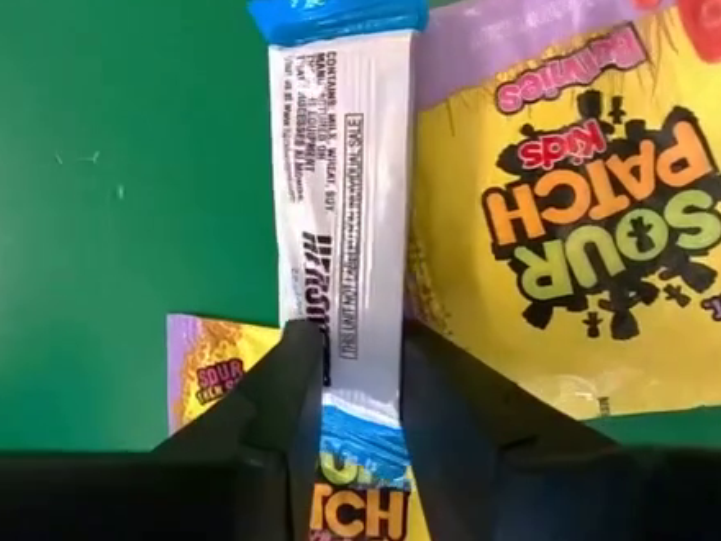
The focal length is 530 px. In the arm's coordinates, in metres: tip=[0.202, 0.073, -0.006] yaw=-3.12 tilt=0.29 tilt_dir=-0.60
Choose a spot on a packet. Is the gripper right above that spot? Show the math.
Packet: pixel (623, 243)
Spot straight below the gripper: (364, 345)
Offset right in the picture ≈ 0.046 m
Offset up in the picture ≈ 0.023 m
Picture right, in the arm's axes = (cos(yaw), sin(yaw)) = (cos(-3.12), sin(-3.12)) = (-1.000, -0.022)
Picture up, in the arm's axes = (-sin(yaw), cos(yaw)) = (0.022, -1.000)
Move = offset right × picture right + offset up × picture up = 0.046 × (-1.000, -0.022) + 0.023 × (0.022, -1.000) = (-0.045, -0.024) m
Target = tip + move = (0.202, 0.073) + (-0.045, -0.024) = (0.157, 0.049) m
Length of the move = √((-0.045)² + (-0.024)²) = 0.051 m
Lined up (within 0.02 m)? 0.051 ≥ 0.02, so no
